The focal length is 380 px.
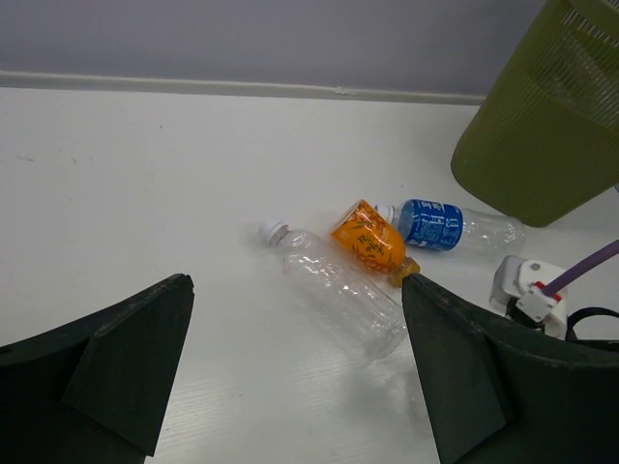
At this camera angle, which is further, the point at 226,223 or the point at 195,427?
the point at 226,223

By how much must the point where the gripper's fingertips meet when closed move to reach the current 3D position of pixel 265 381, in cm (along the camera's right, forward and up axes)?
(-4.4, 25.5, -13.8)

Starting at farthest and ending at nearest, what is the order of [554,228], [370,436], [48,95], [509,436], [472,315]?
[554,228]
[48,95]
[370,436]
[472,315]
[509,436]

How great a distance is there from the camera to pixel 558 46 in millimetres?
427

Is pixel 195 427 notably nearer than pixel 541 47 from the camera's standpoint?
Yes

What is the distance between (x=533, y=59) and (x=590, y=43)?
0.066 m

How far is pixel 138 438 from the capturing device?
0.340 ft

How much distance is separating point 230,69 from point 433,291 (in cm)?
62.1

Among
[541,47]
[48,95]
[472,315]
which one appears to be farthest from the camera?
[48,95]

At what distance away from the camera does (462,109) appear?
2.433ft

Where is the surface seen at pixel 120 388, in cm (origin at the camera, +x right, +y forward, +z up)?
(-4.8, 9.3, -3.8)

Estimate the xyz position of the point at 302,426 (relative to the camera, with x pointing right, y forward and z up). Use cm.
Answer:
(-1.0, 39.0, -19.6)

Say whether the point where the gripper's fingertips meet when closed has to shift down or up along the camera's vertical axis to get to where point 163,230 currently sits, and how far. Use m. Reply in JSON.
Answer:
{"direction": "up", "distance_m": 0.025}

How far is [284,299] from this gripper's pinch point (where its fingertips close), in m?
0.315

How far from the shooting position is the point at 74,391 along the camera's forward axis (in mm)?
76

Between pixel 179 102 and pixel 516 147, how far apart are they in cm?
50.3

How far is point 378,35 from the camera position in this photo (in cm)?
63.2

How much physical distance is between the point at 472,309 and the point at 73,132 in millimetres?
580

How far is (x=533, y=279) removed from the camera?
0.267m

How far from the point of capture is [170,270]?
0.446 m

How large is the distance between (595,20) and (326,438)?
511mm

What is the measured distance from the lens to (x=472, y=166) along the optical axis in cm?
59.6

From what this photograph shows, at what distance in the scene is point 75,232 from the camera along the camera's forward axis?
445 millimetres

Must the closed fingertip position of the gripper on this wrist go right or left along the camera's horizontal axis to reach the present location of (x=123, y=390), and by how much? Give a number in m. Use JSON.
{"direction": "left", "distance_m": 0.042}

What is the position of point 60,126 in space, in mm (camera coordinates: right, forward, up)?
(-348, 517, 154)

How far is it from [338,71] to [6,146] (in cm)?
51.5

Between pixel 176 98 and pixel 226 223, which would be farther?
pixel 176 98
